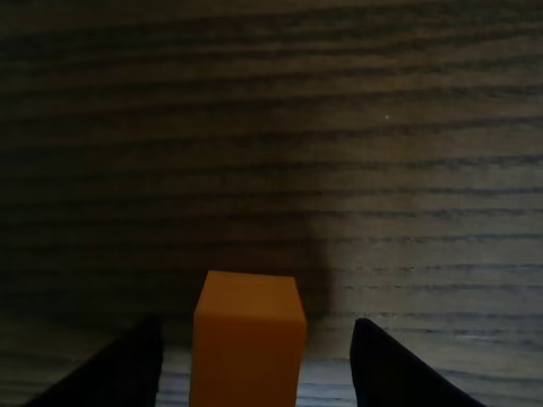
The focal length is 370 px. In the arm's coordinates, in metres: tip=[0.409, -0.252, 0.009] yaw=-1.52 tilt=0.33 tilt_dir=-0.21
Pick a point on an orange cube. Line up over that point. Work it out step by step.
Orange cube: pixel (248, 351)
Going straight down, the gripper lands at: (253, 340)
Offset right in the image ≈ -0.001 m
Offset up in the image ≈ 0.006 m (measured parallel to the ground, though from here the point appears below the landing spot)
Image right, in the arm's axes = (cos(yaw), sin(yaw)) = (cos(-1.52), sin(-1.52)) = (0.051, -0.999)
Image up, in the arm's axes = (-sin(yaw), cos(yaw)) = (0.999, 0.051)
Move = offset right × image right + offset up × image up = -0.001 × (0.051, -0.999) + 0.006 × (0.999, 0.051) = (0.006, 0.001) m
Target = tip + move = (0.409, -0.252) + (0.006, 0.001) = (0.415, -0.251) m
Length of the move = √(0.006² + 0.001²) = 0.006 m
Lined up before the move (within 0.02 m)? 0.006 < 0.02, so yes
